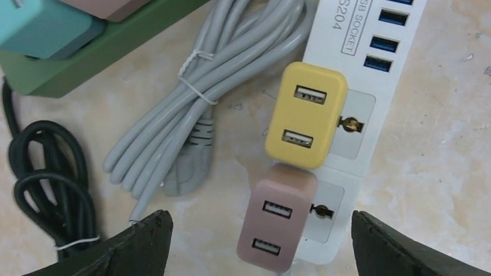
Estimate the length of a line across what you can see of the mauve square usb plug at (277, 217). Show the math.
Physical size ~ 2.5 cm
Opposite edges: (247, 207), (303, 226)
Apparent size = sqrt((303 - 247)**2 + (226 - 207)**2) = 59 px
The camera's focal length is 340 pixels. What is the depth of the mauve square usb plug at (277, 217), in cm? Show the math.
Distance from the camera = focal length * physical size / apparent size = 340 * 2.5 / 59 = 14.4 cm
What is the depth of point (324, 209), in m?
0.19
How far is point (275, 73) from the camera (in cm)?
20.5
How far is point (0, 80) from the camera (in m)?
0.26
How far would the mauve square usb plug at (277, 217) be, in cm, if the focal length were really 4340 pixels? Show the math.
Distance from the camera = focal length * physical size / apparent size = 4340 * 2.5 / 59 = 183.9 cm
